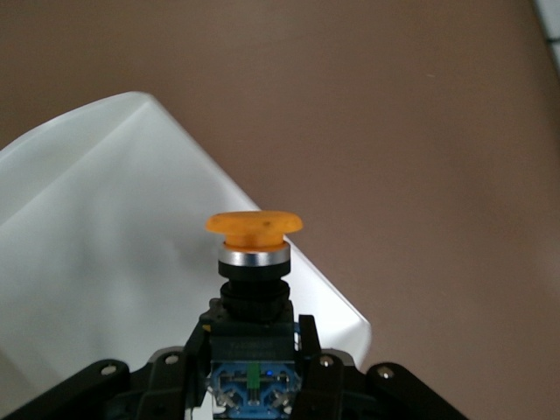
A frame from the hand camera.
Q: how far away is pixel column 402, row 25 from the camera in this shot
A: 49.9 centimetres
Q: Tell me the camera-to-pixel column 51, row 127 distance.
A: 21.5 centimetres
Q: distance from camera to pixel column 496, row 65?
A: 50.0 centimetres
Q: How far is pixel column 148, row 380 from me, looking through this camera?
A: 10.9 centimetres
